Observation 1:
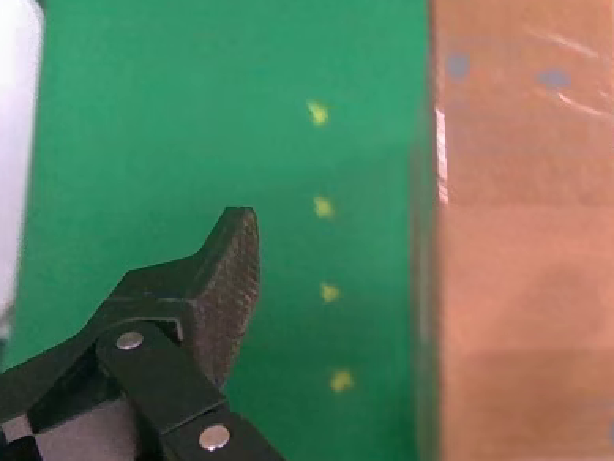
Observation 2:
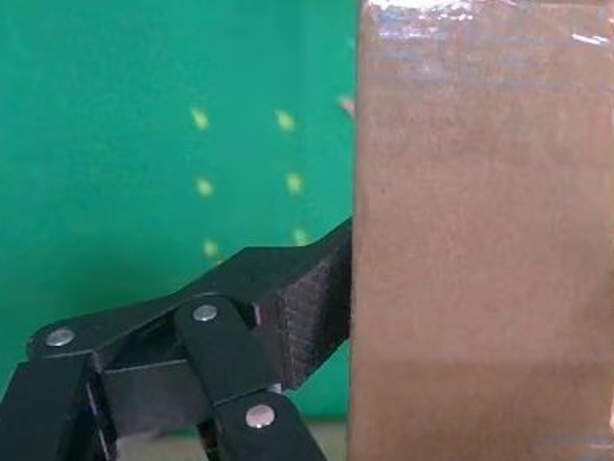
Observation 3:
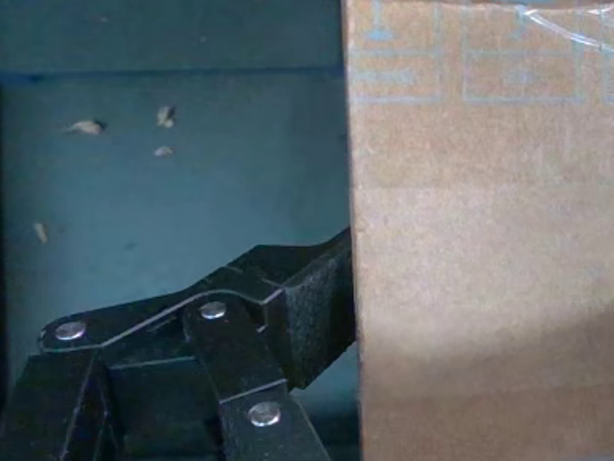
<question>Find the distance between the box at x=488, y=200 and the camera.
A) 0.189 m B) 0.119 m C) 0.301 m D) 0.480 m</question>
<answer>B</answer>
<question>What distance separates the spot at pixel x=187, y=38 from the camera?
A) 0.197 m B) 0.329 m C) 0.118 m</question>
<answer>B</answer>
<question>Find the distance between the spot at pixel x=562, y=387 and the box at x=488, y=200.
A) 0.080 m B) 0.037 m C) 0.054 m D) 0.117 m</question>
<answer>B</answer>
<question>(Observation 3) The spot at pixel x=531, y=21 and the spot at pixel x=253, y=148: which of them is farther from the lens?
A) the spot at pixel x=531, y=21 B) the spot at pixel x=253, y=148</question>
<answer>B</answer>
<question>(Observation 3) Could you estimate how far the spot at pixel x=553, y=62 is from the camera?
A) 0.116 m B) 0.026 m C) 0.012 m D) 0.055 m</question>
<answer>A</answer>
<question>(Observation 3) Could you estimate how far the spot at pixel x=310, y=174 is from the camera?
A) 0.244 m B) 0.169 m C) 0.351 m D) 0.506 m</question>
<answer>C</answer>
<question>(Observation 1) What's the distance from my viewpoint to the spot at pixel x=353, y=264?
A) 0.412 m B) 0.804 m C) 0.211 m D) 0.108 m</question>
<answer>A</answer>
